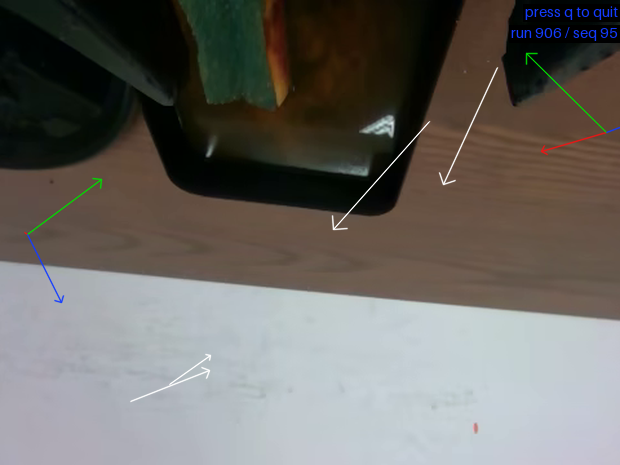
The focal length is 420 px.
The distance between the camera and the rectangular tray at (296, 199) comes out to 363 millimetres.
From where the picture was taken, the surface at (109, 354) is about 583 millimetres away.
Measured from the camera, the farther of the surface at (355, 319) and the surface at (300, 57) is the surface at (355, 319).
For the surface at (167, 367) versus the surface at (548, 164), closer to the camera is the surface at (548, 164).
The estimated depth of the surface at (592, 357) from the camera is 562 millimetres.
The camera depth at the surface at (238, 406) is 533 millimetres.
